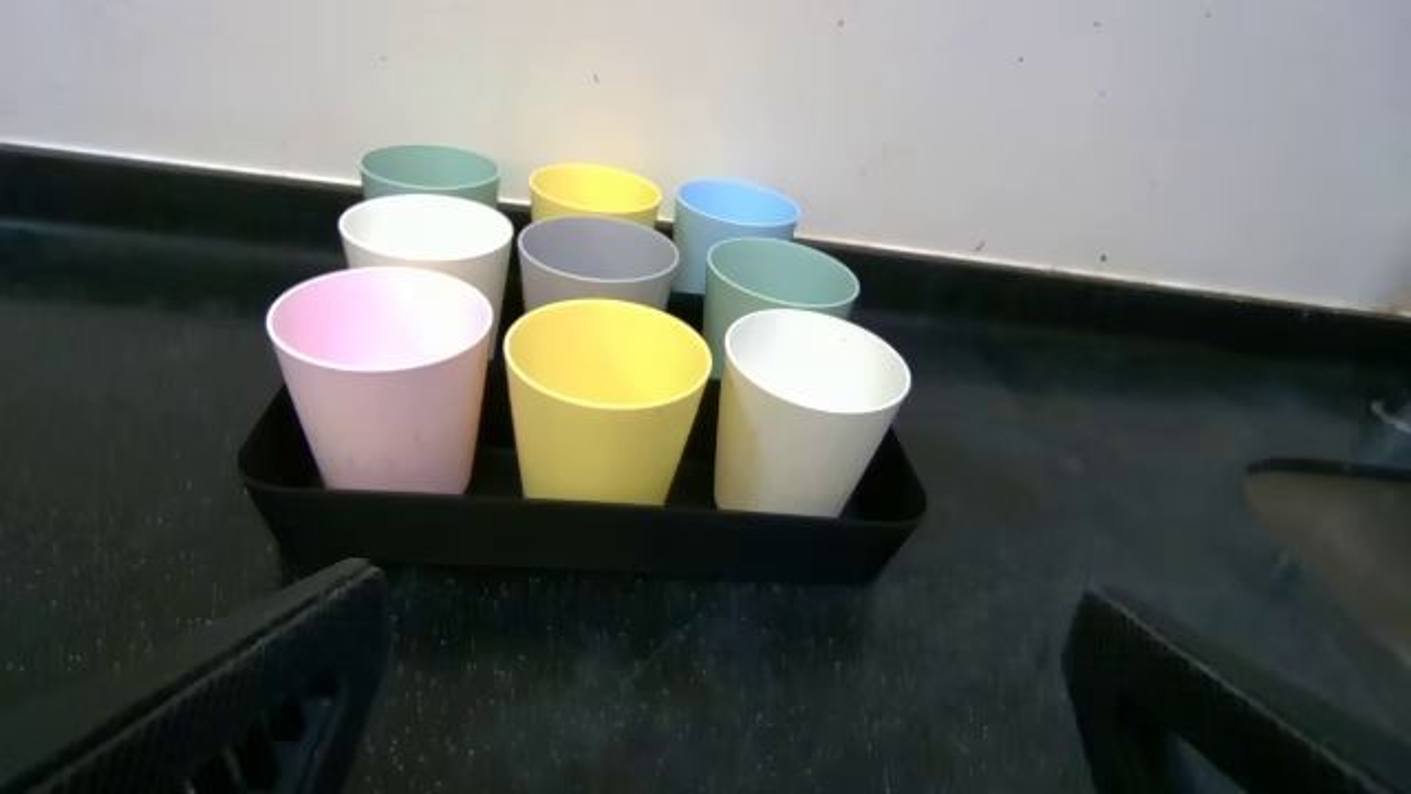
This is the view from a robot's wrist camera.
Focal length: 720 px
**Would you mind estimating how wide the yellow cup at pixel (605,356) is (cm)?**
6.5 centimeters

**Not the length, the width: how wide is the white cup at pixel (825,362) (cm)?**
6.3 centimeters

